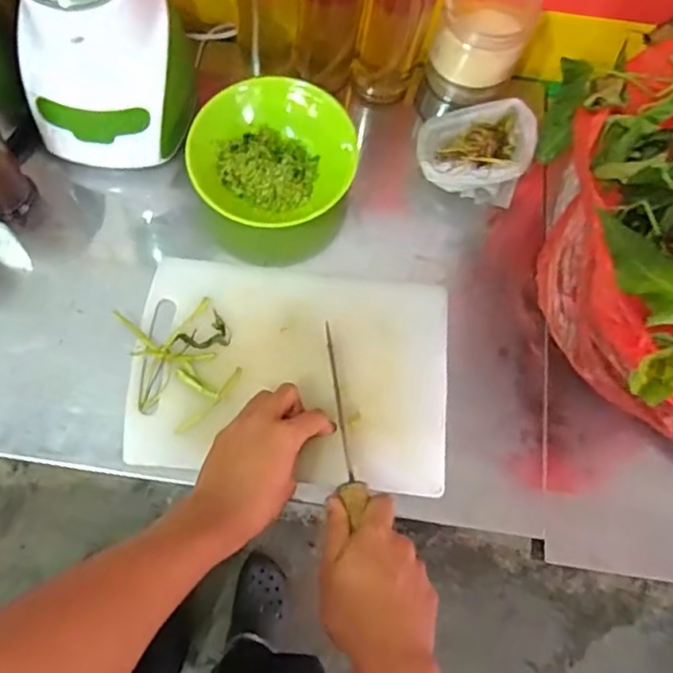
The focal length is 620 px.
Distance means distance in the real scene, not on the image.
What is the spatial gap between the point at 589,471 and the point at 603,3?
1.492 feet

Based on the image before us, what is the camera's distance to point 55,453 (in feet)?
1.895

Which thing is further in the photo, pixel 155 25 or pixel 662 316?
pixel 155 25

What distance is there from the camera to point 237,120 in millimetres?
652

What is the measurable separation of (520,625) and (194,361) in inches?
39.57

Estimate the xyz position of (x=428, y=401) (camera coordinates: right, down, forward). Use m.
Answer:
(0.086, 0.060, 0.610)

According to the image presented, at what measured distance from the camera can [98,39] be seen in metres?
0.533

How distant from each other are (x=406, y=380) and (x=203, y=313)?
8.29 inches

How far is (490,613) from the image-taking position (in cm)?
131.3

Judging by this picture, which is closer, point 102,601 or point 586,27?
point 102,601

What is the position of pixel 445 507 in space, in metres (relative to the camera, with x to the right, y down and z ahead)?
(0.104, 0.166, 0.640)

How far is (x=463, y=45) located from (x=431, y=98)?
0.092m

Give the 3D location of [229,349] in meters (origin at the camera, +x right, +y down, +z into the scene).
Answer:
(-0.107, 0.012, 0.608)

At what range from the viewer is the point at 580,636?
1.302 metres

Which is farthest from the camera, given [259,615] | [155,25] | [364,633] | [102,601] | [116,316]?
[259,615]

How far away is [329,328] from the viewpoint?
2.009 ft

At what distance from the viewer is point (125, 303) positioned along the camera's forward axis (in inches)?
24.30

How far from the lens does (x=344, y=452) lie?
0.578m

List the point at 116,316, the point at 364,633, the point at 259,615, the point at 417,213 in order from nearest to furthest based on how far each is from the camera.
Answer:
1. the point at 364,633
2. the point at 116,316
3. the point at 417,213
4. the point at 259,615

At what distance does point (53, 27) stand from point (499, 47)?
0.421 m

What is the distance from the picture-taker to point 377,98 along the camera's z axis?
2.362ft

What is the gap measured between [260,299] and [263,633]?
855 mm
